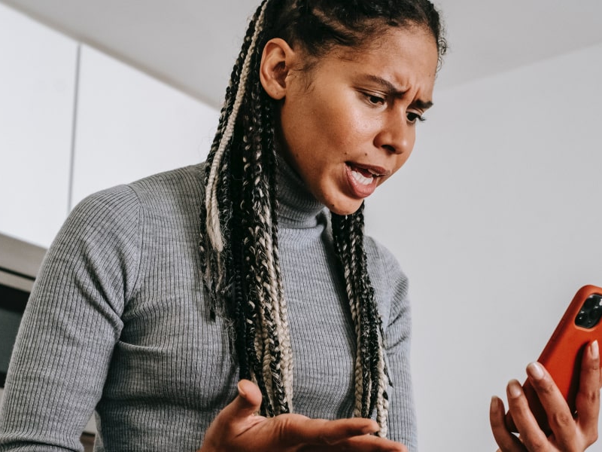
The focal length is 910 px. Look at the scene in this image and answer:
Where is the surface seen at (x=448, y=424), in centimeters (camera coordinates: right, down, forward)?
(45, 61, 282)

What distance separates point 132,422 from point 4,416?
4.9 inches

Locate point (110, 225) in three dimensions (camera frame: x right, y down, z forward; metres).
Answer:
(-0.19, 0.00, 0.92)

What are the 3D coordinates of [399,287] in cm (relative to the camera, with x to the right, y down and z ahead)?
(13, 8, 121)

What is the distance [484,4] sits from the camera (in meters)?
2.60

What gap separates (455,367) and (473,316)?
0.55ft

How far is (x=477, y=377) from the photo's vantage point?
279 cm

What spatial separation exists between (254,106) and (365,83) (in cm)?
13

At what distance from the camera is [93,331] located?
876mm

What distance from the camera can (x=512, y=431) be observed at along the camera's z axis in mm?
1031

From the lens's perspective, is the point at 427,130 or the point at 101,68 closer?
the point at 101,68

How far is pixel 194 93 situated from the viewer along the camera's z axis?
3.18m

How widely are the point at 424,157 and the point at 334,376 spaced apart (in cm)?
224

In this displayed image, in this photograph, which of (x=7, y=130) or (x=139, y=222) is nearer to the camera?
(x=139, y=222)

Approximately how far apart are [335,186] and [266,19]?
9.5 inches

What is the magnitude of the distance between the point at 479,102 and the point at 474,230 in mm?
442

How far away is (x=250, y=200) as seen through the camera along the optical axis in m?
1.02

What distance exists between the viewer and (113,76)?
8.86 feet

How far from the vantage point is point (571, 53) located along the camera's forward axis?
9.50 feet

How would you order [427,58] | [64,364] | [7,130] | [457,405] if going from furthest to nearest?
[457,405], [7,130], [427,58], [64,364]

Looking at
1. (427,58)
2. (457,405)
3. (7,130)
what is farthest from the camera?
(457,405)

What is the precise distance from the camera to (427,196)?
10.2 ft

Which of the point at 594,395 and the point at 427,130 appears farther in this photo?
the point at 427,130
